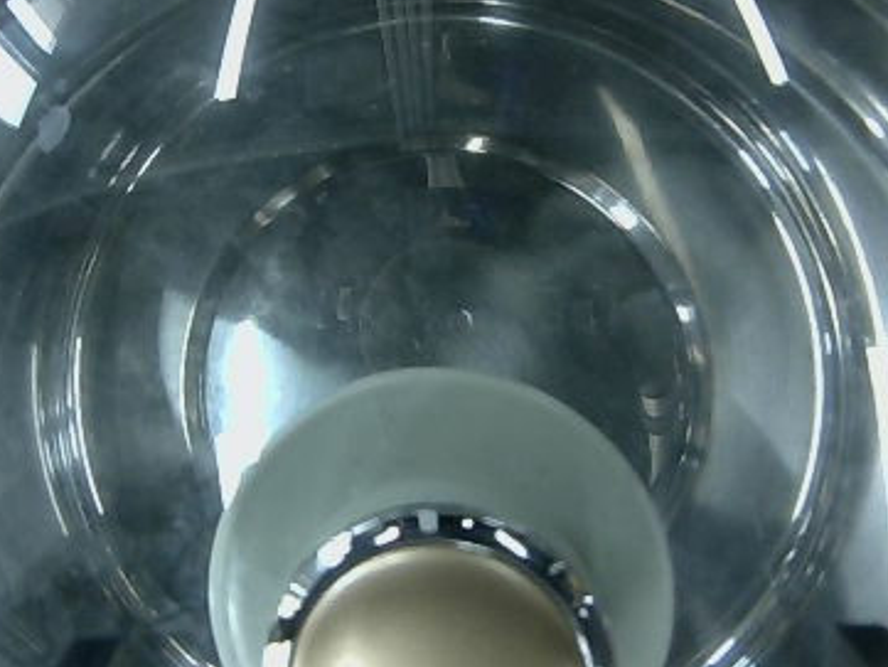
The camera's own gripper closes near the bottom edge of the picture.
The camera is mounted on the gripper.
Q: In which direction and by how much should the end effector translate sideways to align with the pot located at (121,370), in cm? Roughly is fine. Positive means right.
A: -7
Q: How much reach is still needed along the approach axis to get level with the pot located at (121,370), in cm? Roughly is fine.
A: 11
